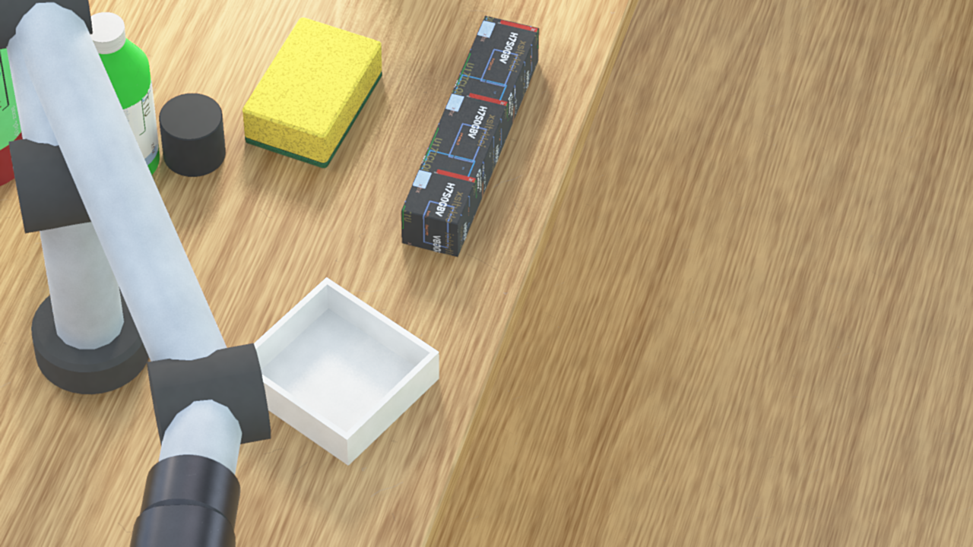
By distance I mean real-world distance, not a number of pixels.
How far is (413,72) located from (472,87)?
0.081m

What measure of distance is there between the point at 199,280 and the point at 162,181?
104 millimetres

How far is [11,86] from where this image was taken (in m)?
2.351

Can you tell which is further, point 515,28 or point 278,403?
point 515,28

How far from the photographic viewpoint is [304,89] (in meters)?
2.425

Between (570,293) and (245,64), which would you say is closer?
(245,64)

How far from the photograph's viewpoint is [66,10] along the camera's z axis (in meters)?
2.146

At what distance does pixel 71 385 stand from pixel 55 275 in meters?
0.105

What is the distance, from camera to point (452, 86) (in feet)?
8.140

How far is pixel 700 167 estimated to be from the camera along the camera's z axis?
11.006 ft

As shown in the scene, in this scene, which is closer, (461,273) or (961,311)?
(461,273)

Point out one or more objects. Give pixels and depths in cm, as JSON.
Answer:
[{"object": "box", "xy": [470, 137], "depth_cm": 239.4}, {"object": "sponge", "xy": [312, 93], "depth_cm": 242.3}]

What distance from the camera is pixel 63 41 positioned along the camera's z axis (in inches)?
83.91

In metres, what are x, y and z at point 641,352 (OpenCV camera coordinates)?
(0.159, 0.080, 3.199)

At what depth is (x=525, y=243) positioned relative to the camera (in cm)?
238.1

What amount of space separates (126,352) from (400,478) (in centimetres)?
22.1

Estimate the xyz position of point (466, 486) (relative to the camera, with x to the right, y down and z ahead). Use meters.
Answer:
(-0.020, 0.211, 3.094)

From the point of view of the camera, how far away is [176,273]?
6.781 feet
